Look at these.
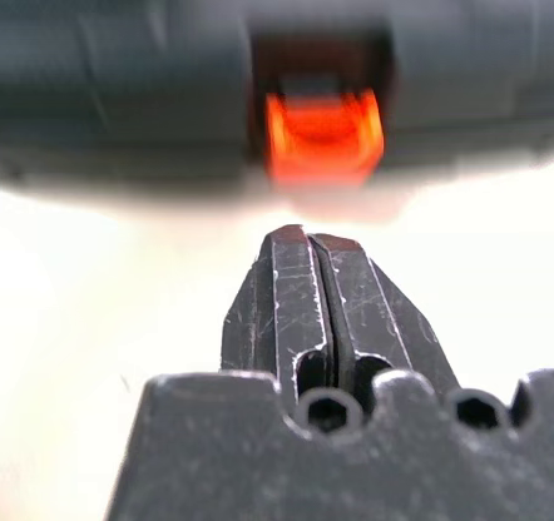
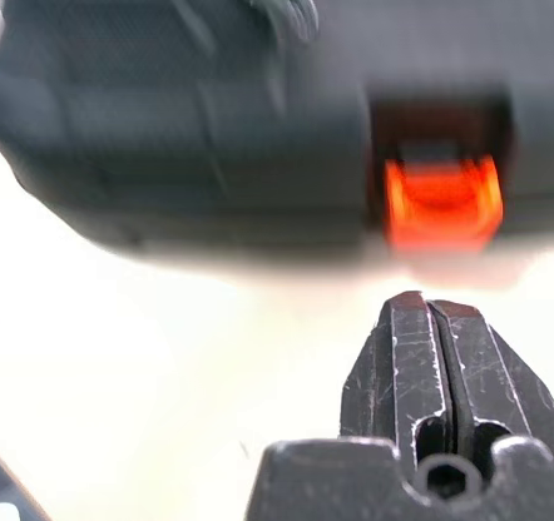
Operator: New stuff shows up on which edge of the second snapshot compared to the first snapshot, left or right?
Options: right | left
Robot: left
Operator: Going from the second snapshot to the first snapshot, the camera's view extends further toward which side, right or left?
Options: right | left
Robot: right
